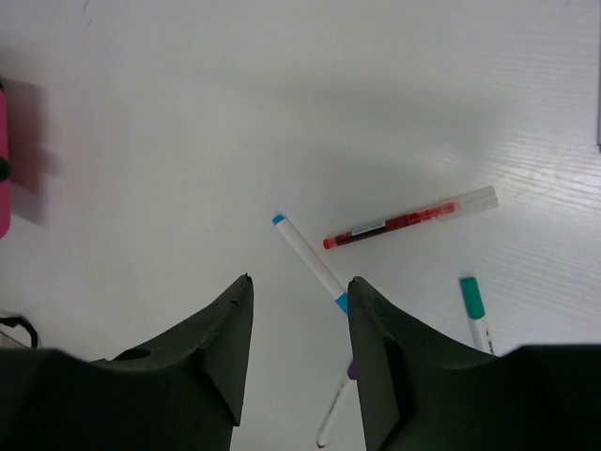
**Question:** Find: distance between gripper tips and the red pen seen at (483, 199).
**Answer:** about 18.6 cm

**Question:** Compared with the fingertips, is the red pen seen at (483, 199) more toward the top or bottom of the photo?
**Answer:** top

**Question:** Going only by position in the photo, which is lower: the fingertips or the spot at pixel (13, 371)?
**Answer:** the spot at pixel (13, 371)

